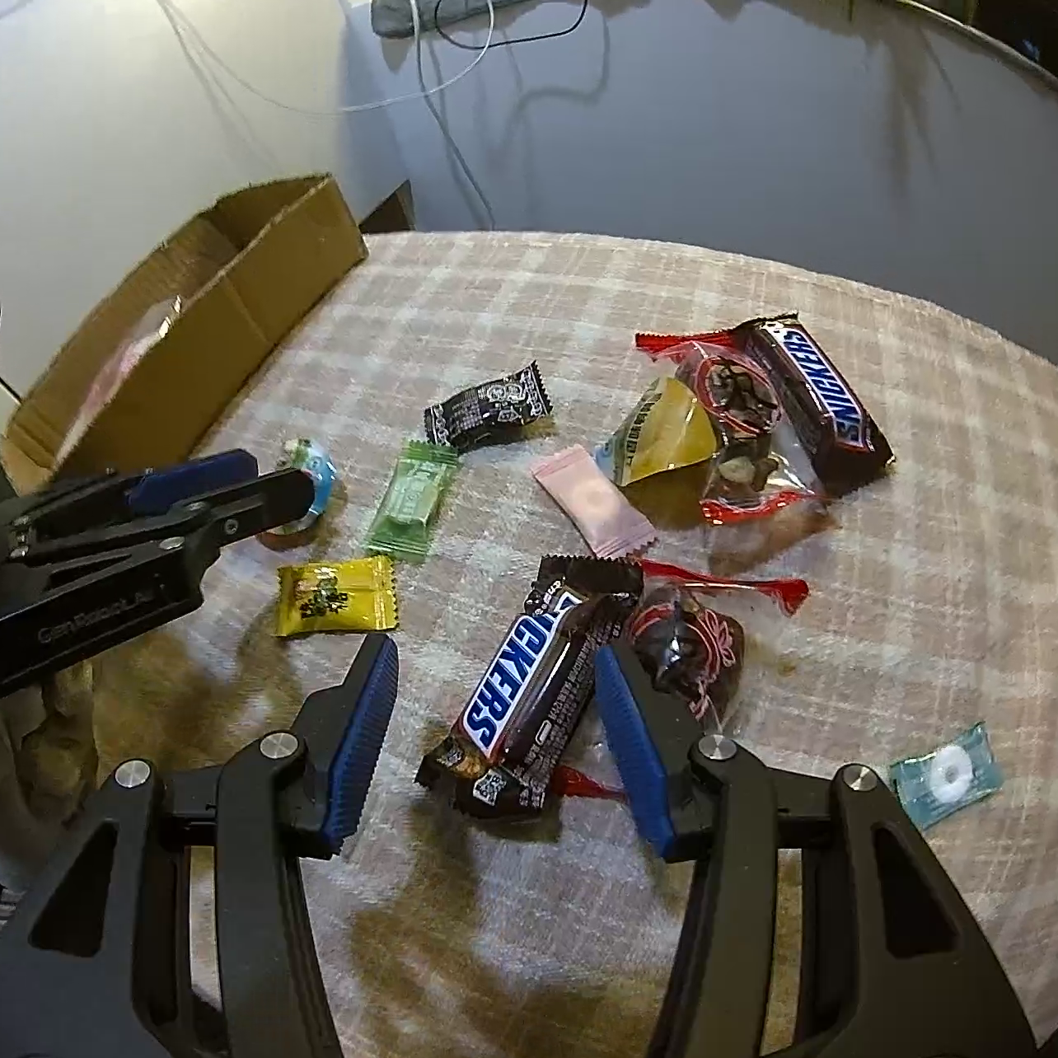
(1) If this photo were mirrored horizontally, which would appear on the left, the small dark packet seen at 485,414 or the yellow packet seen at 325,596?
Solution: the small dark packet
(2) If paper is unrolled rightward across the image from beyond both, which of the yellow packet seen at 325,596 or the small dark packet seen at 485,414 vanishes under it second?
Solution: the small dark packet
